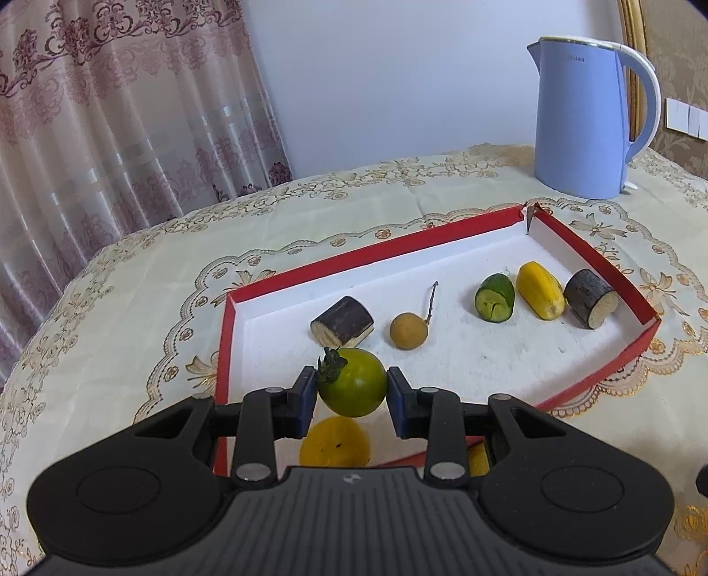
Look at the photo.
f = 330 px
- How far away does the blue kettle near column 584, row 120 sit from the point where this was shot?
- ~31.4 centimeters
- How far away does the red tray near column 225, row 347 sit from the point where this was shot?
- ~24.6 centimeters
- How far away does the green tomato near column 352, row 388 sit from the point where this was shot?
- ~13.4 centimeters
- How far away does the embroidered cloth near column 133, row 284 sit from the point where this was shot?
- ~43.0 centimeters
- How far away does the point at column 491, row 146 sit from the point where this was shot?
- ~56.5 centimeters
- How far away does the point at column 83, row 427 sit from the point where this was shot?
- ~23.3 centimeters
